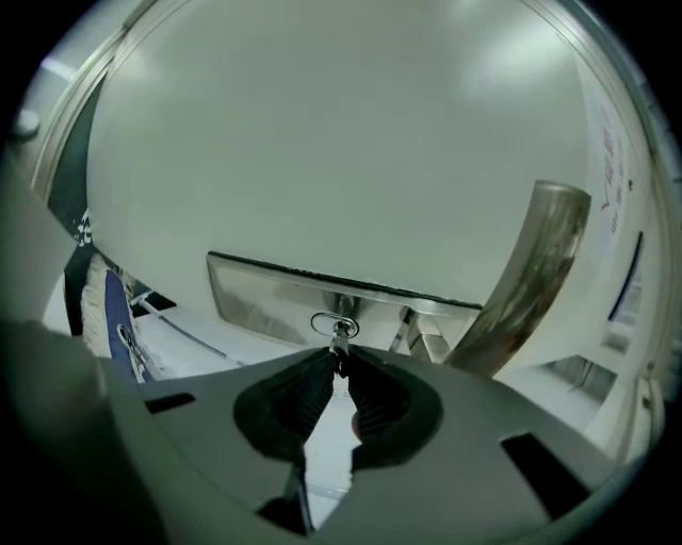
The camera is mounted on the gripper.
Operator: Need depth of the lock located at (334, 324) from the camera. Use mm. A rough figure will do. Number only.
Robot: 148
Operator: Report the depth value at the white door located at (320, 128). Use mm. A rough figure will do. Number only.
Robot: 88
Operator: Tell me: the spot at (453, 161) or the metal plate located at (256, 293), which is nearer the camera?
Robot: spot at (453, 161)
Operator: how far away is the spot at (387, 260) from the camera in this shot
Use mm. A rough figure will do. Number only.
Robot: 123
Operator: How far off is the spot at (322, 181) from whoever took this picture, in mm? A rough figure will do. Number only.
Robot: 103
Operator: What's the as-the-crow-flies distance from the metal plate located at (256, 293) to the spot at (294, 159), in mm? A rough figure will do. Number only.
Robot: 119
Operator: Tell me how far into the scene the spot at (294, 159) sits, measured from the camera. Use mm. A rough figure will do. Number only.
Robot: 98
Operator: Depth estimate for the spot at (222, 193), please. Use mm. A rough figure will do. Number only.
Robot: 110
